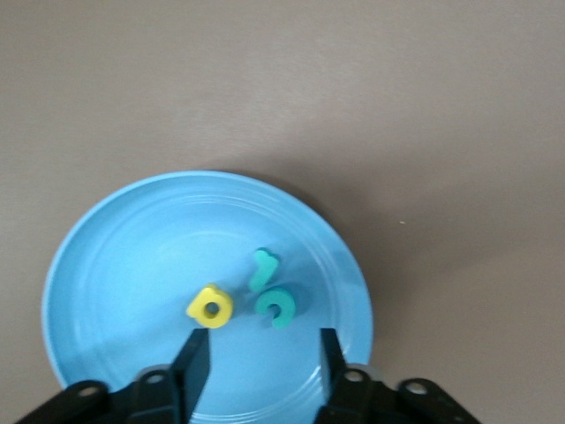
The up/down offset of the blue plate near (133, 264) from the tool axis, in the tool frame, is 27 mm up.
Only counting the approach direction, the blue plate near (133, 264) is forward of the fingertip plane by 55 mm.
The lateral shift required before the jaws line up with the blue plate near (133, 264) is 86 mm left.
